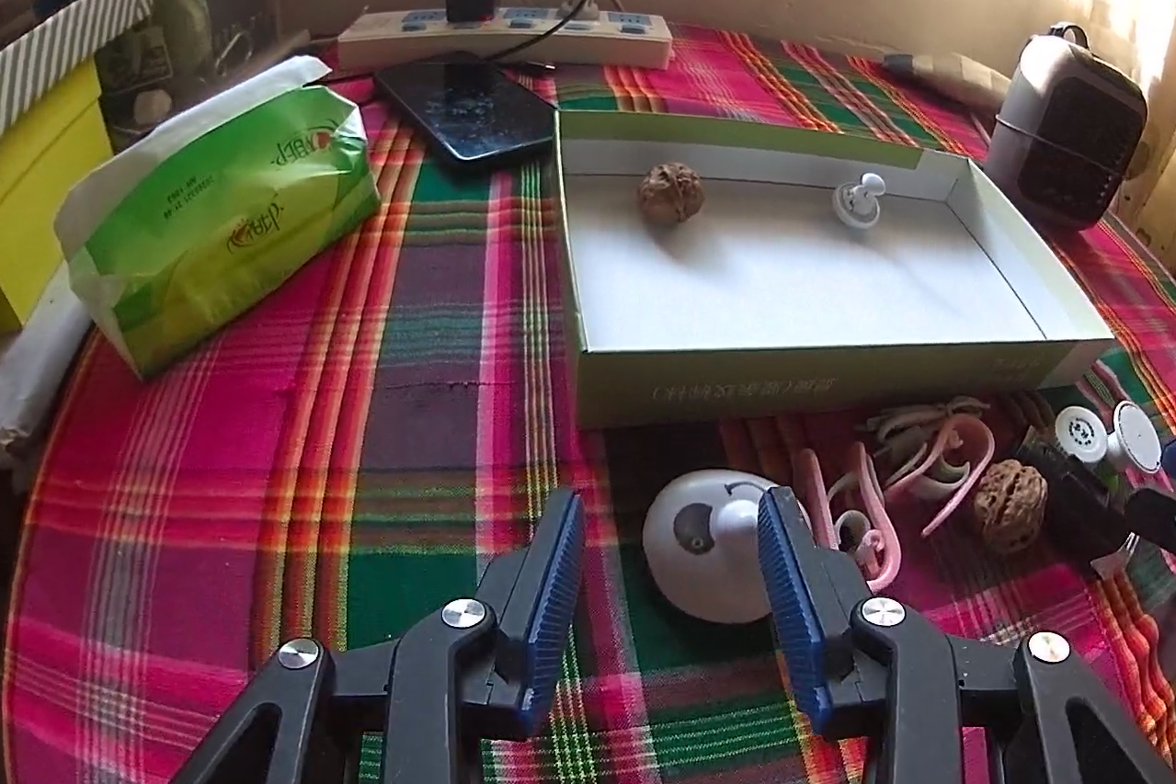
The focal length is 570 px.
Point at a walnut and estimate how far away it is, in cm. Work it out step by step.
Position in the image: (668, 190)
Endpoints: (639, 209), (700, 178)
Size in pixels = √((700 - 639)² + (209 - 178)²) = 68 px
Actual size ≈ 2.9 cm
Distance from the camera = focal length × actual size / size in pixels = 570 × 2.9 / 68 = 24.3 cm
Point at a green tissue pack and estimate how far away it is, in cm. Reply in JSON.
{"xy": [221, 222], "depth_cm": 15.7}
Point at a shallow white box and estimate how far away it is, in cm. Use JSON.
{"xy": [818, 369], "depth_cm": 16.8}
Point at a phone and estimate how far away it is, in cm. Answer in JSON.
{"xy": [469, 112], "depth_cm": 27.7}
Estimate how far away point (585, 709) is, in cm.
11.9
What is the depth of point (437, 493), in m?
0.149
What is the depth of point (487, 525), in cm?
14.7
